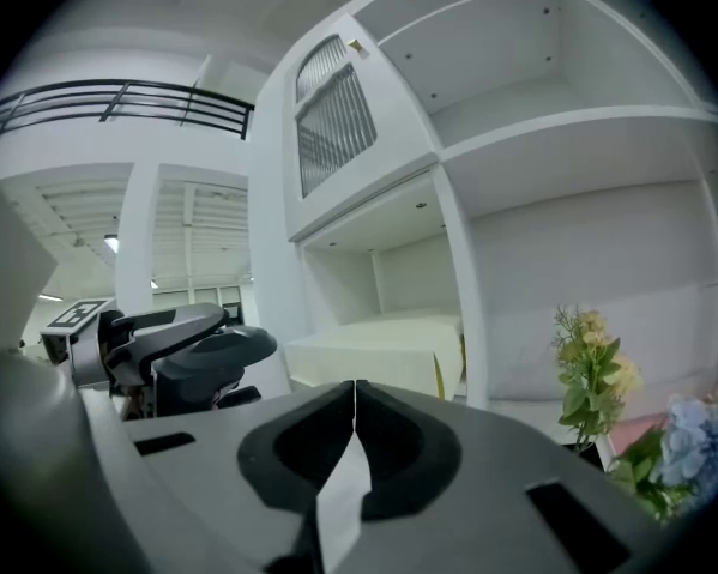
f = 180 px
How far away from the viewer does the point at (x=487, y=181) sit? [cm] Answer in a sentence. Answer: It's roughly 19.7 cm from the lens.
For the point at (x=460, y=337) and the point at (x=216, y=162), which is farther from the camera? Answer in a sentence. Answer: The farther one is the point at (x=216, y=162).
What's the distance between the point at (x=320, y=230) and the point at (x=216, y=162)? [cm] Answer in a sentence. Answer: It comes to 164.8 cm.
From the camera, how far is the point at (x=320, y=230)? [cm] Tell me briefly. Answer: Roughly 29.8 cm from the viewpoint.
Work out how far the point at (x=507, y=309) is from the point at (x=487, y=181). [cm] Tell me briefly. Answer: Somewhere around 26.1 cm.
